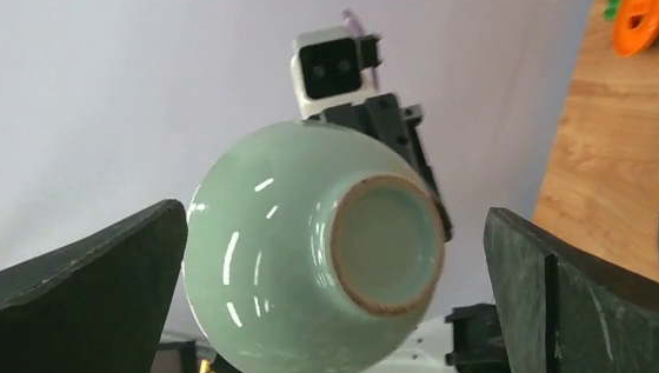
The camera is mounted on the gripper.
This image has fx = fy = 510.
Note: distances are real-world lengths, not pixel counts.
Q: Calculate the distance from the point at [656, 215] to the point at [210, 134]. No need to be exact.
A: 648 millimetres.
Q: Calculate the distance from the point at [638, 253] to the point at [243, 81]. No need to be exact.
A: 608 millimetres.
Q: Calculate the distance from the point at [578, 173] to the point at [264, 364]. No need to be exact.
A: 586 millimetres.
